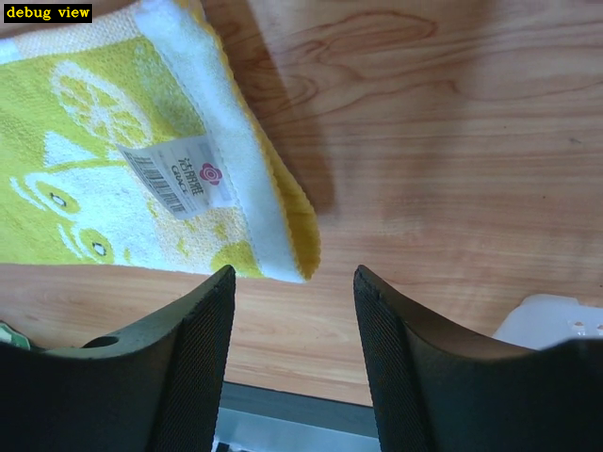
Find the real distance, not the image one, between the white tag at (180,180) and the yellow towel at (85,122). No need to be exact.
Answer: Approx. 4 cm
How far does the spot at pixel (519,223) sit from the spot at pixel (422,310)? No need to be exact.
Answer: Approx. 7 cm
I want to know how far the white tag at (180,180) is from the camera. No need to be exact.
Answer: Approx. 14 cm
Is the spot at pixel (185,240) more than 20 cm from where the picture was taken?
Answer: No
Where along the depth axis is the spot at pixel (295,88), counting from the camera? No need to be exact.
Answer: Approx. 12 cm
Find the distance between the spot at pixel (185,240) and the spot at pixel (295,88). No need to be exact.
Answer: Approx. 9 cm
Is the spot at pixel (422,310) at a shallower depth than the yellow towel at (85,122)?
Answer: Yes
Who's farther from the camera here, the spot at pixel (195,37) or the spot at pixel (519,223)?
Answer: The spot at pixel (519,223)
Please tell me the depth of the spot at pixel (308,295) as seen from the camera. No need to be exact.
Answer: Approx. 22 cm
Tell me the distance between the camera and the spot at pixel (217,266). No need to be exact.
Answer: Approx. 17 cm
